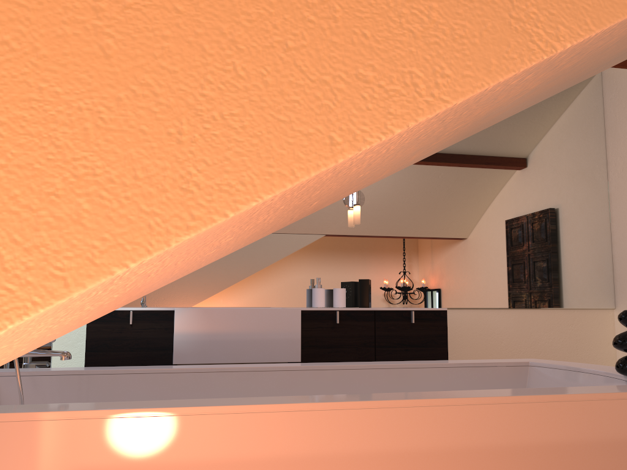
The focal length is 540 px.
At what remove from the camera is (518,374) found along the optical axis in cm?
205

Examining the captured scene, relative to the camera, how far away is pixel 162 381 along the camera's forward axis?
1.82 meters

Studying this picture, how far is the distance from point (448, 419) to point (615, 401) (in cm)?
44

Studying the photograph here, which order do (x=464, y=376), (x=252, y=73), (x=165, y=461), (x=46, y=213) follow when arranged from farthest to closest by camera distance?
(x=464, y=376) > (x=165, y=461) > (x=252, y=73) > (x=46, y=213)

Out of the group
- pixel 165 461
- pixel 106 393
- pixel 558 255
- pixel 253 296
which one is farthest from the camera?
pixel 558 255

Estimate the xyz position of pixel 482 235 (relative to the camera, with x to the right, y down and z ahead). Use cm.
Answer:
(108, -14, 345)

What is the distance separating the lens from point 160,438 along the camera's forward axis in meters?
1.14

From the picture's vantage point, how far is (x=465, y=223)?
344 cm

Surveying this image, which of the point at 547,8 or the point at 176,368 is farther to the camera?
the point at 176,368

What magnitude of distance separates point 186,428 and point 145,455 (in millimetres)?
98

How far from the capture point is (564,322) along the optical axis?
11.5ft

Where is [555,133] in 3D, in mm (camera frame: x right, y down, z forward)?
(1627, -833, 3654)

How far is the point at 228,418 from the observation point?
3.84 feet

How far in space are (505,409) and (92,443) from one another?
0.93m

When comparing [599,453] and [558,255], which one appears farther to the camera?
[558,255]

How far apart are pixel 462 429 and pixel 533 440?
19 cm

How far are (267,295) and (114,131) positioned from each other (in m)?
2.86

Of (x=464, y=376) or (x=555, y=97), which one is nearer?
(x=464, y=376)

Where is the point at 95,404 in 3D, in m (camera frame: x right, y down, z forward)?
(-0.48, 0.32, 1.18)

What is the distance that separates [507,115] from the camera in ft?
2.84

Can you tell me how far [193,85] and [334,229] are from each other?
9.70ft

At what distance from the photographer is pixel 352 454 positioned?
1220 millimetres

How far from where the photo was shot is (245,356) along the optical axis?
2665mm
